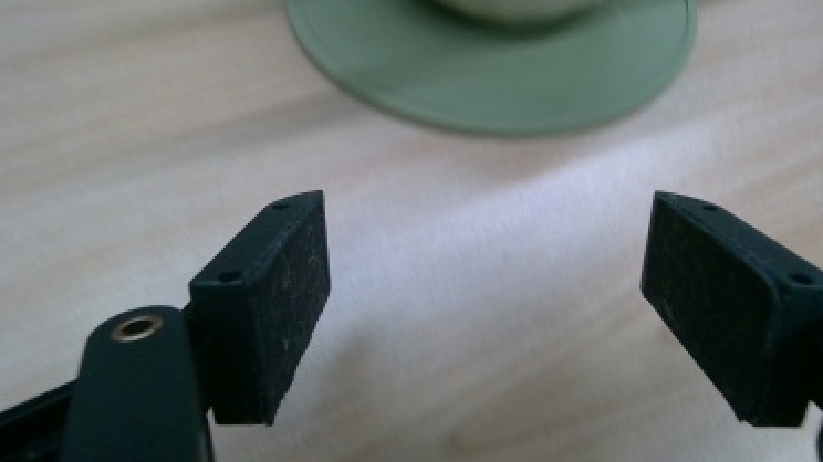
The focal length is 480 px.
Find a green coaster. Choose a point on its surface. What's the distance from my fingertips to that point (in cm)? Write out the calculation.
Where the fingertips would meet: pixel (479, 229), depth ≈ 11.4 cm
Green coaster: pixel (467, 76), depth ≈ 16.0 cm
Forward = object depth − fingertip depth = 16.0 − 11.4 = 4.6 cm
Right of the fingertips ≈ 0.0 cm
Down from the fingertips ≈ -4.8 cm
Straight-line distance = √(forward² + right² + down²) = √(4.6² + 0.0² + (-4.8)²) = 6.6 cm
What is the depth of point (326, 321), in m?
0.12
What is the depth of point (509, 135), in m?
0.15
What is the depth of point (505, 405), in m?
0.11
